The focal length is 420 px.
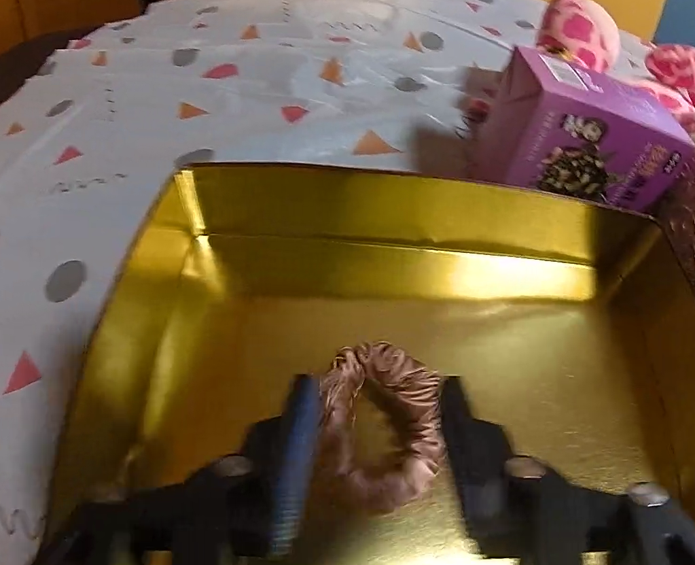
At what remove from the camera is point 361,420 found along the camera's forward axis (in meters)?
0.17

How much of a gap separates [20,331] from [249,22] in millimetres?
420

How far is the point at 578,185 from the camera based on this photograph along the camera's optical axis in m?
0.21

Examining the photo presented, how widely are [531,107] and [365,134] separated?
5.48 inches

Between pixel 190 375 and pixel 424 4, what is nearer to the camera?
pixel 190 375

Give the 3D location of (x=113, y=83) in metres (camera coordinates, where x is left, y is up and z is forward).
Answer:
(0.243, 0.200, 0.344)

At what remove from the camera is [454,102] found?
1.115 ft

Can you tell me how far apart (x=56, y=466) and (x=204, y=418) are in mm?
76

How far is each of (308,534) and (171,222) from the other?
157mm

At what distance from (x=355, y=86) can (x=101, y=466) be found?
0.34 meters

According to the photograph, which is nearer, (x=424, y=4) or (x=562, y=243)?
(x=562, y=243)

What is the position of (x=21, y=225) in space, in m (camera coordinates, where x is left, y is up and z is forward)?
(0.239, 0.040, 0.233)

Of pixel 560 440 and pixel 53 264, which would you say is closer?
pixel 560 440

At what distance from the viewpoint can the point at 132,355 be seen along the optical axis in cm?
16.4

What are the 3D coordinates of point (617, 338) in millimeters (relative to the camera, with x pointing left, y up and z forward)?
(-161, -35, 211)

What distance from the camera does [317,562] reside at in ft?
0.46

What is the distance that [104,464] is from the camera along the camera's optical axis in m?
0.14

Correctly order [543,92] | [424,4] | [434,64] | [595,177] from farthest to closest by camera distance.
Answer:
1. [424,4]
2. [434,64]
3. [595,177]
4. [543,92]

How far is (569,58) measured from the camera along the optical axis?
0.25 metres

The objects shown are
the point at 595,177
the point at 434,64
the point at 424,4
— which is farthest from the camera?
the point at 424,4

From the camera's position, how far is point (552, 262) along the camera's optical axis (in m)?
0.24

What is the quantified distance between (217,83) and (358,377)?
11.82 inches

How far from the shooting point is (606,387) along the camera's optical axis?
192 millimetres
